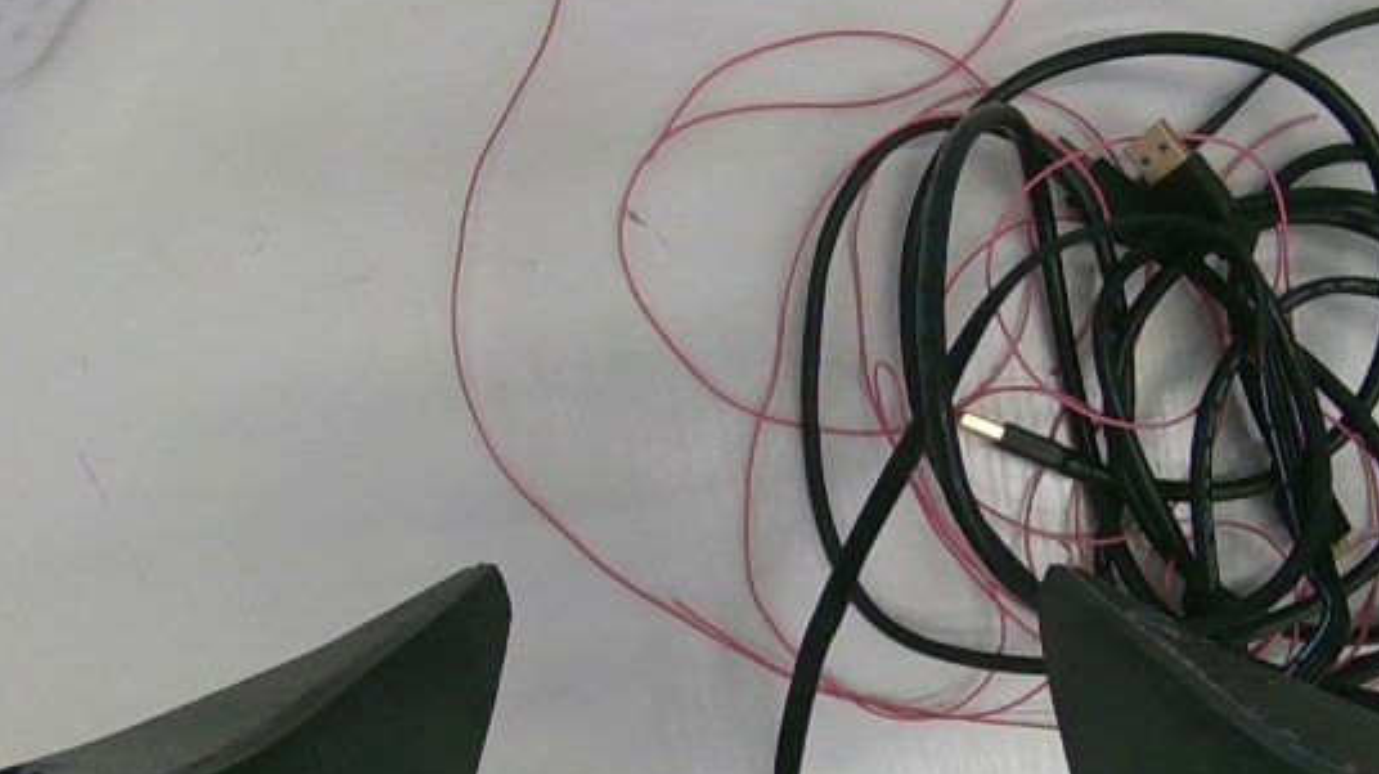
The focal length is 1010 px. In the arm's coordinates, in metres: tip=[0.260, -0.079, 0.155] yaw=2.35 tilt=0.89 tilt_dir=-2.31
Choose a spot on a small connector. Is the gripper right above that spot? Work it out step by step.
Small connector: at (1153, 150)
Where the gripper would land: (810, 535)
Error right in the picture: about 0.089 m
Error up in the picture: about 0.100 m
Picture right, in the arm's axes = (cos(yaw), sin(yaw)) = (cos(2.35), sin(2.35)) = (-0.703, 0.711)
Picture up, in the arm's axes = (-sin(yaw), cos(yaw)) = (-0.711, -0.703)
Move = error right * picture right + error up * picture up = 0.089 * (-0.703, 0.711) + 0.100 * (-0.711, -0.703) = (-0.134, -0.007) m
New position = tip + move = (0.260, -0.079) + (-0.134, -0.007) = (0.126, -0.086) m
Distance to move = sqrt((-0.134)^2 + (-0.007)^2) = 0.134 m
Lined up (within 0.02 m)? 0.134 >= 0.02, so no
